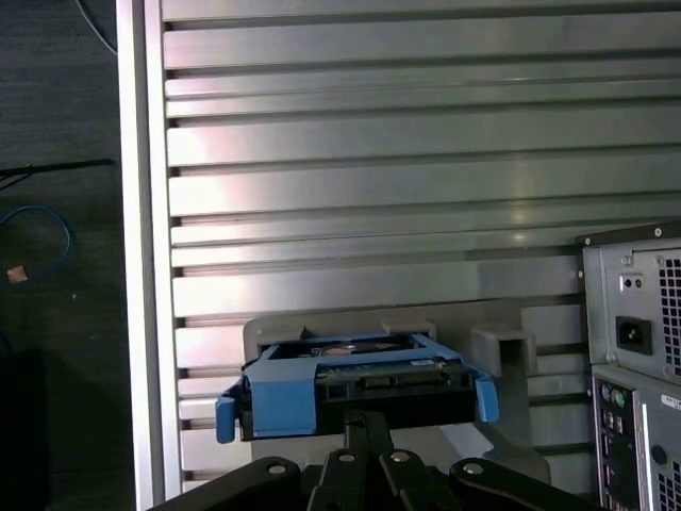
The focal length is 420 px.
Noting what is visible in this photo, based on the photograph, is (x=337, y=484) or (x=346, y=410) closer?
(x=337, y=484)

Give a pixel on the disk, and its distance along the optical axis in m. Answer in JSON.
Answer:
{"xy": [351, 373], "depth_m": 0.188}

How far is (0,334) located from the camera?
1.134 m

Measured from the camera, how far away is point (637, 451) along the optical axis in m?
0.276

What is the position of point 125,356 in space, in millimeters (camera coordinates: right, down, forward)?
(-593, 262, 1147)

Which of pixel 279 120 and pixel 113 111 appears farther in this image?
pixel 113 111

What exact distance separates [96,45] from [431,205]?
1.281 metres

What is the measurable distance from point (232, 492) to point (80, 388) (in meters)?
1.289

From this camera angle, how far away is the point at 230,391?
0.603 ft

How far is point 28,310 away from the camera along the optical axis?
45.11 inches

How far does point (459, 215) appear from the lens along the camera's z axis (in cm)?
33.8

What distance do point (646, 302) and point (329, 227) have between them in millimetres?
231

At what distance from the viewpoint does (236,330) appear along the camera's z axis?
1.083ft

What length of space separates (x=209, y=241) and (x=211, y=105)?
4.30 inches

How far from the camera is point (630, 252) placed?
297 mm

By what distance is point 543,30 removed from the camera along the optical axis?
0.346m

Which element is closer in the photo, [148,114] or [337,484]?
[337,484]

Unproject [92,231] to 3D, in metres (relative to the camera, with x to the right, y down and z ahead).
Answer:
(-0.694, -0.081, 1.163)
